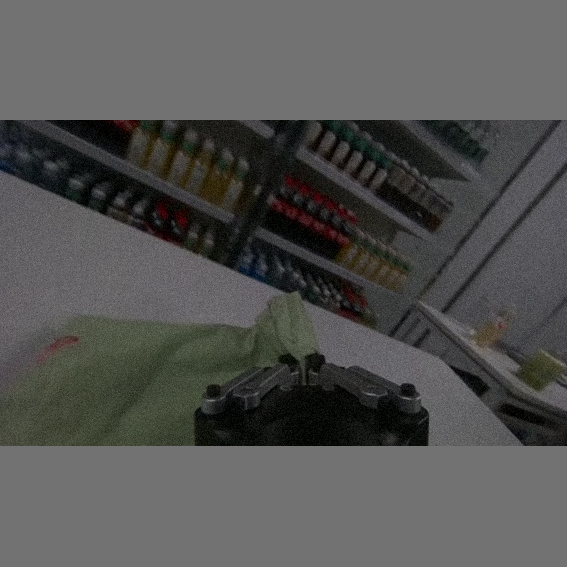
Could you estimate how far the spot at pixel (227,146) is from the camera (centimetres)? Around 137.2 centimetres.
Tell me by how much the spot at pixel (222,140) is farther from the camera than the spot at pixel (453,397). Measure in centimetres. Around 77.3 centimetres.
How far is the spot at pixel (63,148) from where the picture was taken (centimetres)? Around 116.5 centimetres.
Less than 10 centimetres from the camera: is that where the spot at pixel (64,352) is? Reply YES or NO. NO.
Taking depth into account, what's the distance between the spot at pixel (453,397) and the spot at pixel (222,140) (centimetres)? Around 133.0 centimetres.
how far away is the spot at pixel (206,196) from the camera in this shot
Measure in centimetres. Around 117.3 centimetres.
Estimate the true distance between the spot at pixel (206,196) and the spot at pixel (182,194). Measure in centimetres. Around 9.4 centimetres.
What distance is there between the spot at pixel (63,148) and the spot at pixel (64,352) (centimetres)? Around 131.5 centimetres.
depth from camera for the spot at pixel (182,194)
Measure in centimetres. Around 111.3 centimetres.
